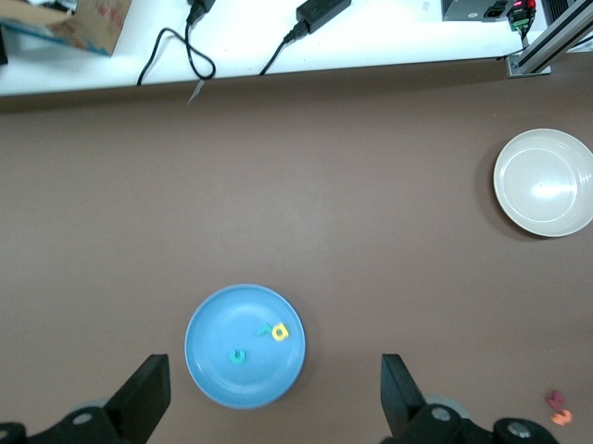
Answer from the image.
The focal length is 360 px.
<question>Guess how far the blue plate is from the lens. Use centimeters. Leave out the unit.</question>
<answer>60.7</answer>
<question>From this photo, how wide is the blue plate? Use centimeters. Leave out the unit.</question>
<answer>19.7</answer>
